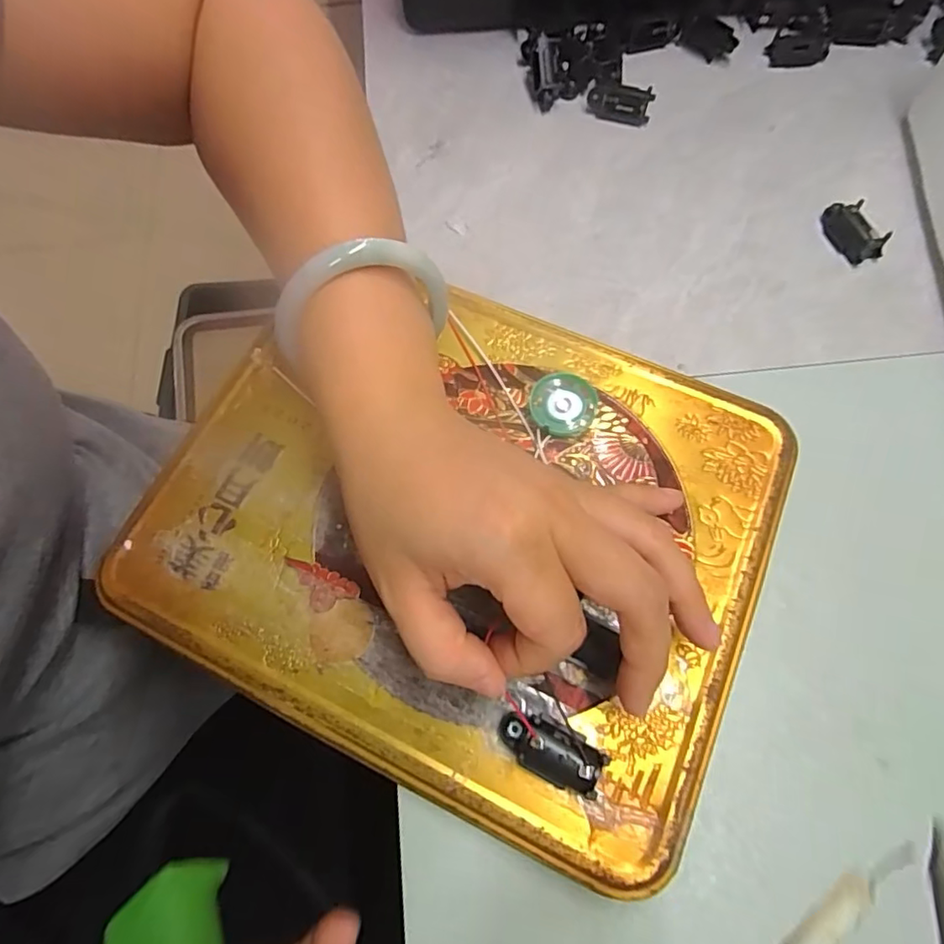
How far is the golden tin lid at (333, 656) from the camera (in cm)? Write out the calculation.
Edge pixels: (132, 512), (694, 821)
Real span ≈ 25.6 cm
Apparent span = √((694 − 132)² + (821 − 512)²) = 641 px
Focal length ≈ 570 px
Distance = focal length × real span ÷ apparent span = 570 × 25.6 ÷ 641 = 22.8 cm
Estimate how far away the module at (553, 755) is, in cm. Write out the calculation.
Edge pixels: (500, 721), (599, 779)
Real span ≈ 3.8 cm
Apparent span = √((599 − 500)² + (779 − 721)²) = 115 px
Distance = focal length × real span ÷ apparent span = 570 × 3.8 ÷ 115 = 18.8 cm
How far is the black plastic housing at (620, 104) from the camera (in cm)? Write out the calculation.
Edge pixels: (586, 97), (647, 109)
Real span ≈ 3.6 cm
Apparent span = √((647 − 586)² + (109 − 97)²) = 62 px
Distance = focal length × real span ÷ apparent span = 570 × 3.6 ÷ 62 = 33.1 cm
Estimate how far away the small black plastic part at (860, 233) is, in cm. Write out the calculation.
Edge pixels: (831, 204), (879, 258)
Real span ≈ 3.6 cm
Apparent span = √((879 − 831)² + (258 − 204)²) = 72 px
Distance = focal length × real span ÷ apparent span = 570 × 3.6 ÷ 72 = 28.5 cm
